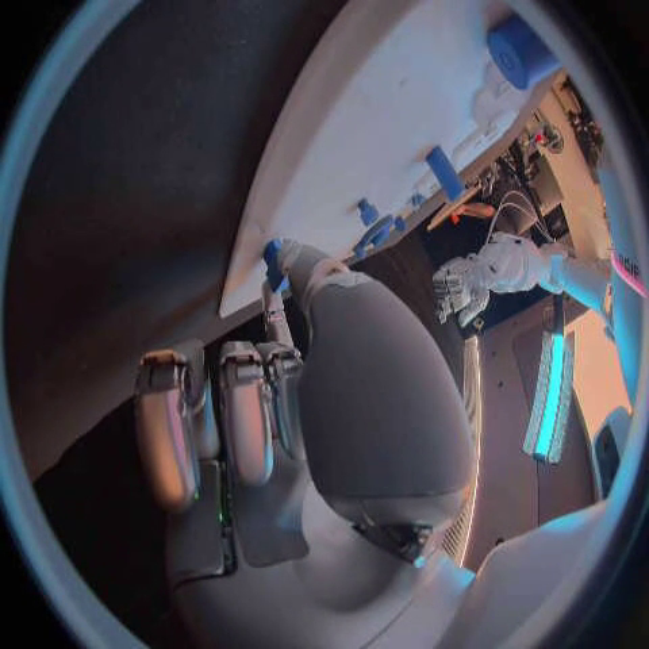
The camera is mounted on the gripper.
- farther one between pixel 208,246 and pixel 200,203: pixel 208,246
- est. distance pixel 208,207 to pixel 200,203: 0.5 cm
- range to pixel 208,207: 6.7 cm
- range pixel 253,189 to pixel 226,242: 3.4 cm
